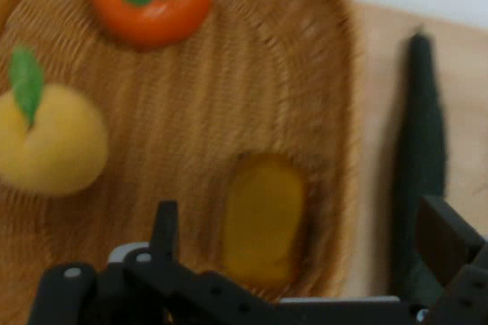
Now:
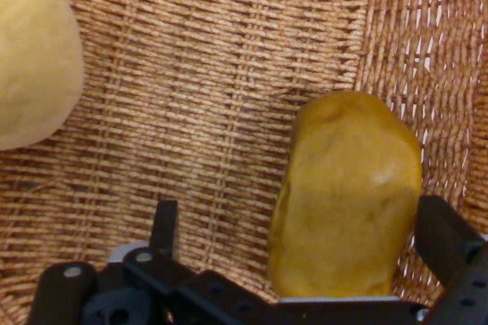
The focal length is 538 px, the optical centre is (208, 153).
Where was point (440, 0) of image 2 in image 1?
[324, 94]
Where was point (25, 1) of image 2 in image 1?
[72, 112]
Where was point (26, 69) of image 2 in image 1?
[72, 147]
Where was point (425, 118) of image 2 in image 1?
[318, 166]
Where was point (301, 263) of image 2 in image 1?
[230, 253]
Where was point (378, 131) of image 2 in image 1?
[274, 172]
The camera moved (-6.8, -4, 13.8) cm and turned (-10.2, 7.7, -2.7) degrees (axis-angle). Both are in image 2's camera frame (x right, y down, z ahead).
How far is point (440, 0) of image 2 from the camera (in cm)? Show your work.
Match in image 1: (324, 94)
Lens distortion: small
Corrected for the turn = (324, 94) rotated by (10.2, -7.7, 2.7) degrees = (258, 0)
Shift in x = 258 − 440 = -182 px
Pixels from centre = 258 − 208 = 50 px
Depth = (focal length × move right − pixels from centre × move ahead) ÷ shift = (538 × (-6.8) − 50 × 13.8) ÷ (-182) = (-3658.4 − 690) ÷ (-182) = -4348.4 ÷ (-182) = 23.9 cm
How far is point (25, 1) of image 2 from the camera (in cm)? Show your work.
Match in image 1: (72, 112)
Lens distortion: small
Corrected for the turn = (72, 112) rotated by (10.2, -7.7, 2.7) degrees = (-9, 0)
Shift in x = -9 − 25 = -34 px
Pixels from centre = -9 − 208 = -217 px
Depth = (focal length × move right − pixels from centre × move ahead) ÷ shift = (538 × (-6.8) − (-217) × 13.8) ÷ (-34) = (-3658.4 − (-2994.6)) ÷ (-34) = -663.8 ÷ (-34) = 19.5 cm
